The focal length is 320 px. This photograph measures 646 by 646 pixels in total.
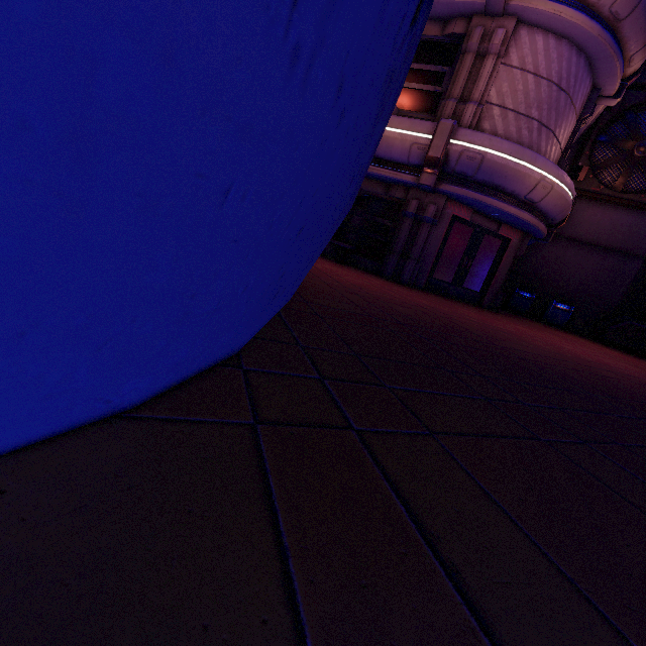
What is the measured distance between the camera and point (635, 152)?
1352cm

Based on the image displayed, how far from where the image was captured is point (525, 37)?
29.1 ft

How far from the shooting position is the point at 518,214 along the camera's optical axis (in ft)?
31.7

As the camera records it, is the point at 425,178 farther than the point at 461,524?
Yes

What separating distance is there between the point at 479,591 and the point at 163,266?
3.76 feet

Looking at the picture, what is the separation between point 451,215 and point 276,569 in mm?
11195

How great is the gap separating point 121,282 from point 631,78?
1594 cm

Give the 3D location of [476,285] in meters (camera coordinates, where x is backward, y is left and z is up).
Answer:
(-11.80, -5.63, 1.38)

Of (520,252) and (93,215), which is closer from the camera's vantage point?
(93,215)

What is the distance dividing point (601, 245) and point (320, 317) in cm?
1798

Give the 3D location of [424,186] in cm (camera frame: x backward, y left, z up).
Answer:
(-944, -296, 400)

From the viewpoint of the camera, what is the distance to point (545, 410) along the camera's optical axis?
99.6 inches

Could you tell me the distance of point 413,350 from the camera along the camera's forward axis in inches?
118

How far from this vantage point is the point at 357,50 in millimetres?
855

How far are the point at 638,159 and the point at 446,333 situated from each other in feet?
53.6

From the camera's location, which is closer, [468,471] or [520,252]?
[468,471]

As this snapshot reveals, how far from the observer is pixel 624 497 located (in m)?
1.59

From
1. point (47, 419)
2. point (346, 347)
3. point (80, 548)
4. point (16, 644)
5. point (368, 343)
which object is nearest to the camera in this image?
point (16, 644)

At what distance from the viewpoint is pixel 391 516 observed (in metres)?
1.01

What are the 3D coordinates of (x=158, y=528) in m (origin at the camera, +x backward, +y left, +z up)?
(-0.75, 0.38, -0.48)

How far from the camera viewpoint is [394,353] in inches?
106

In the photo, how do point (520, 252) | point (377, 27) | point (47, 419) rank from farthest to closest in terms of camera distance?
point (520, 252) → point (377, 27) → point (47, 419)

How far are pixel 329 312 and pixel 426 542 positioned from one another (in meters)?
2.58
